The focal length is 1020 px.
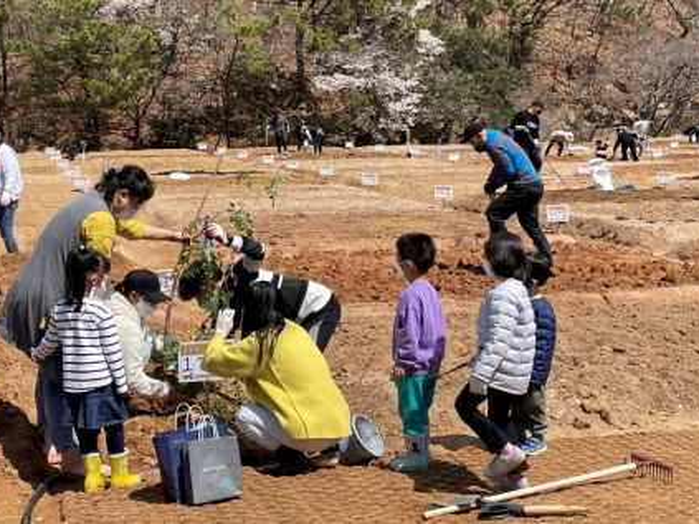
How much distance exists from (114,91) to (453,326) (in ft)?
108

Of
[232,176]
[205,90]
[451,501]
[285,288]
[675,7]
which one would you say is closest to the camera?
[451,501]

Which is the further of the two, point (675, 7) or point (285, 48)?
point (675, 7)

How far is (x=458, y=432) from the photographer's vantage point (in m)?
6.74

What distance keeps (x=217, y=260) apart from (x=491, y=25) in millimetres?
56326

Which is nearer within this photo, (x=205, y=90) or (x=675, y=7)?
(x=205, y=90)

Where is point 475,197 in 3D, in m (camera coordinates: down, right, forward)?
(-1.31, 2.55, 20.77)

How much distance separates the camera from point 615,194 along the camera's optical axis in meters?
20.9

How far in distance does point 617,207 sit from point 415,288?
14.0 metres

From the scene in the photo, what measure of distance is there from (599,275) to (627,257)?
1406 millimetres

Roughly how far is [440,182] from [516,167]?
552 inches

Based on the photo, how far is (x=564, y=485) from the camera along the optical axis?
528 centimetres

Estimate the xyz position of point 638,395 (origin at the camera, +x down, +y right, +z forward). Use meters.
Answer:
(0.95, 2.05, 7.29)

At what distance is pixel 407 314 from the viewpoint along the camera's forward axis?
5564 mm

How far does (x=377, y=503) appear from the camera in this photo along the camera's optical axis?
17.3ft

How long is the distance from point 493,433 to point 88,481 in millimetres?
2164

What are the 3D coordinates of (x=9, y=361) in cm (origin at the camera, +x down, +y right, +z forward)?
(75, -256, 758)

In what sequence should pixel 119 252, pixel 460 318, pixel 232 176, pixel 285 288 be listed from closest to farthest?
pixel 285 288
pixel 460 318
pixel 119 252
pixel 232 176

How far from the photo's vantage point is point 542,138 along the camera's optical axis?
145 feet

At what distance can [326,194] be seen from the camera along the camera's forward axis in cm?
2157

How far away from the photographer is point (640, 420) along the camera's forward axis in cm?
704

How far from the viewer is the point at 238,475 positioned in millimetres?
5214

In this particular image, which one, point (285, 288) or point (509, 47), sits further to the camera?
point (509, 47)
